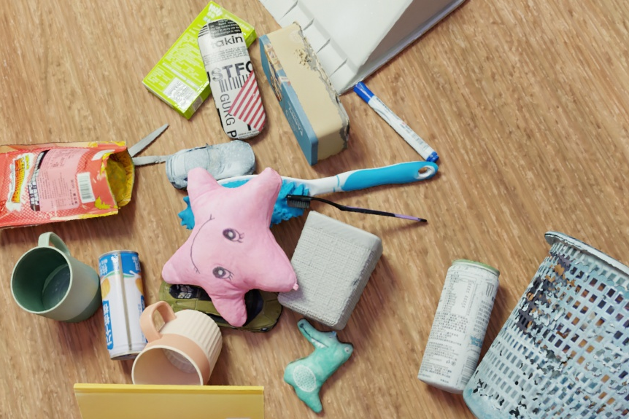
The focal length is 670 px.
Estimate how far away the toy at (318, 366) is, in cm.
80.0
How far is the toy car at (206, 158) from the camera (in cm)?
89.2
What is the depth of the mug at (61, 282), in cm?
85.8
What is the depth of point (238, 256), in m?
0.735
